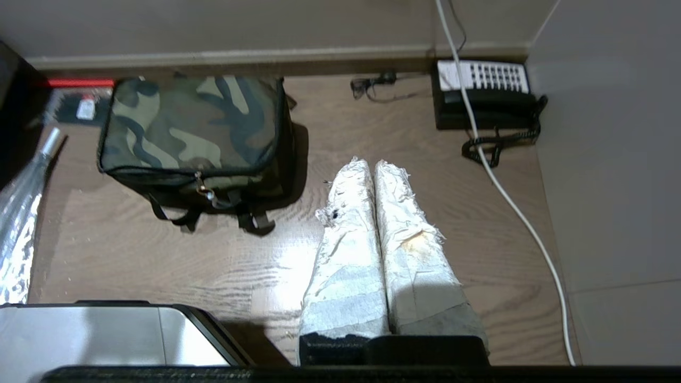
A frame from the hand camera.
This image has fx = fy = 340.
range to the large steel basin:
Large steel basin not visible
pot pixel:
Can't see any pot
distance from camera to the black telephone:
706 mm
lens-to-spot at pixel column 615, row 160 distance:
511 mm
